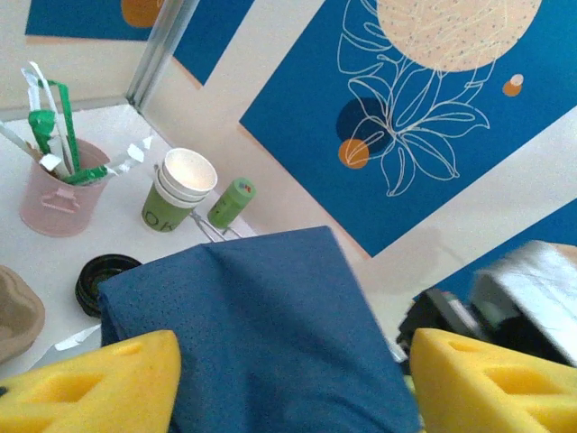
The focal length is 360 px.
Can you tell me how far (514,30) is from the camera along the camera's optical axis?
0.535m

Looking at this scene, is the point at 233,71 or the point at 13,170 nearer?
the point at 13,170

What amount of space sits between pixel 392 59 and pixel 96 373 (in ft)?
2.165

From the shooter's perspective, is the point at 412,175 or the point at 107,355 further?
the point at 412,175

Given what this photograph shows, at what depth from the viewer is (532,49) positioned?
0.535m

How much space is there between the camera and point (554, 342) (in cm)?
10.0

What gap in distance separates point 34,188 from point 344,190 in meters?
0.528

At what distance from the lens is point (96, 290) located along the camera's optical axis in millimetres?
464

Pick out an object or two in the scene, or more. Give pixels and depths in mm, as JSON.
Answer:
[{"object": "black lid", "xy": [91, 274], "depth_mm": 472}, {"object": "pink cup", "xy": [57, 193], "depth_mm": 442}, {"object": "green tube", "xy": [232, 201], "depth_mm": 672}, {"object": "takeout coffee", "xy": [176, 191], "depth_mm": 535}]

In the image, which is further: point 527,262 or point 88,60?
point 88,60

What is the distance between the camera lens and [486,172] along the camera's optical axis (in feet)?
2.043

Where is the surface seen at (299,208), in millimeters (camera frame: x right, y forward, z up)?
(24, 794, 16)

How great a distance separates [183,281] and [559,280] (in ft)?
0.408

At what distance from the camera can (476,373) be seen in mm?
67

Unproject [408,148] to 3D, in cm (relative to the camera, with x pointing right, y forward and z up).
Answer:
(22.3, 65.8, 12.6)

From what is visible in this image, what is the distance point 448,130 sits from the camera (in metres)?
0.621

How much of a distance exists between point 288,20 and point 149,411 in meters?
0.710

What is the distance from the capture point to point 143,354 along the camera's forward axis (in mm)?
77
